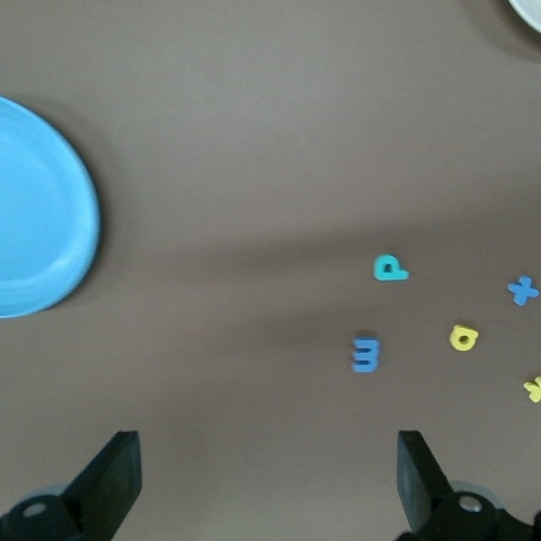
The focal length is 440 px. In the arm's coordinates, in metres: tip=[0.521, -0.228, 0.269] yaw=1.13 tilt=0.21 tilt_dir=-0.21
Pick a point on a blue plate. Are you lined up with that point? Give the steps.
Blue plate: pixel (1, 203)
Where the gripper would land: (273, 259)
Offset right in the picture ≈ -0.245 m
Offset up in the picture ≈ 0.063 m
Picture right, in the arm's axes = (cos(yaw), sin(yaw)) = (cos(1.13), sin(1.13)) = (0.427, 0.904)
Picture up, in the arm's axes = (-sin(yaw), cos(yaw)) = (-0.904, 0.427)
Move = offset right · picture right + offset up · picture up = -0.245 · (0.427, 0.904) + 0.063 · (-0.904, 0.427) = (-0.162, -0.195) m
New position = tip + move = (0.521, -0.228) + (-0.162, -0.195) = (0.359, -0.423) m
Length of the move = √((-0.162)² + (-0.195)²) = 0.254 m
Lined up (within 0.02 m)? 0.254 ≥ 0.02, so no
